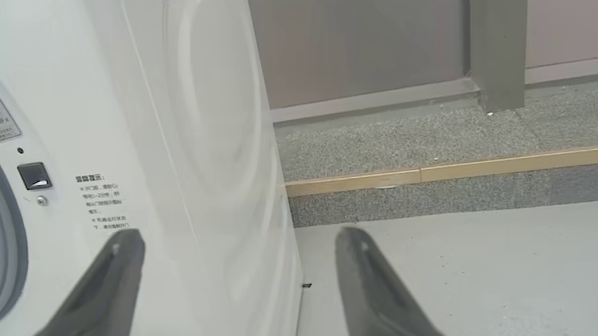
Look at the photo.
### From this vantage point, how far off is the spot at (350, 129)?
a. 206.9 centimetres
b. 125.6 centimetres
b. 125.6 centimetres

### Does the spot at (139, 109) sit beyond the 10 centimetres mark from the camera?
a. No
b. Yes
b. Yes

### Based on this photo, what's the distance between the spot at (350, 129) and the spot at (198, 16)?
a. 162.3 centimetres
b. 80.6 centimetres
b. 80.6 centimetres

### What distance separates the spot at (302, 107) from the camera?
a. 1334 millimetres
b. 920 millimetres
a. 1334 millimetres

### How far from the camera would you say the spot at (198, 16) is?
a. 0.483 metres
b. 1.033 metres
a. 0.483 metres

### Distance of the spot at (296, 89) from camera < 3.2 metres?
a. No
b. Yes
b. Yes

